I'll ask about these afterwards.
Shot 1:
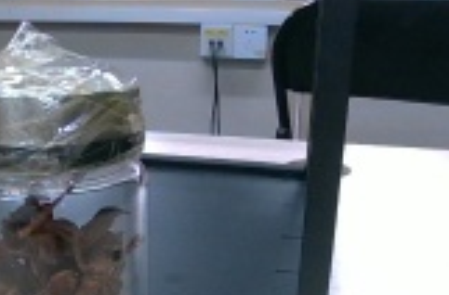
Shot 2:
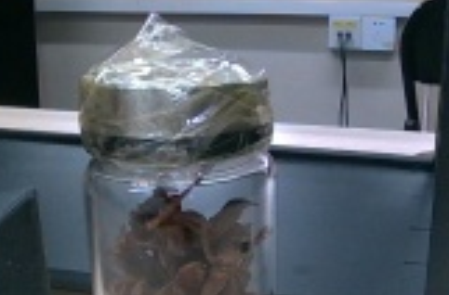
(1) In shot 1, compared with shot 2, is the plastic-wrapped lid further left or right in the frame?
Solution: Left
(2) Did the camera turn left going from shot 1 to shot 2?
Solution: Yes
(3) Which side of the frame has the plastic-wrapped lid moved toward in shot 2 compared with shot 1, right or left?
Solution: Right
